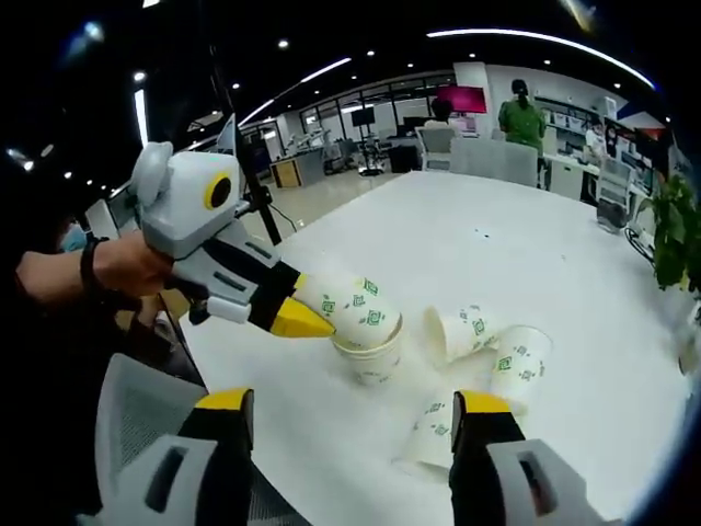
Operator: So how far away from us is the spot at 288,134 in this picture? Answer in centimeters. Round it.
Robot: 530 cm
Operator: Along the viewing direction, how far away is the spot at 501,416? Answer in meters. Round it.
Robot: 0.06 m
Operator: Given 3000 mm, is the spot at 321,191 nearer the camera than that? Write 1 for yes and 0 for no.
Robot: 0
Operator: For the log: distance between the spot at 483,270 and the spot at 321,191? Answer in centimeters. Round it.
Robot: 405 cm
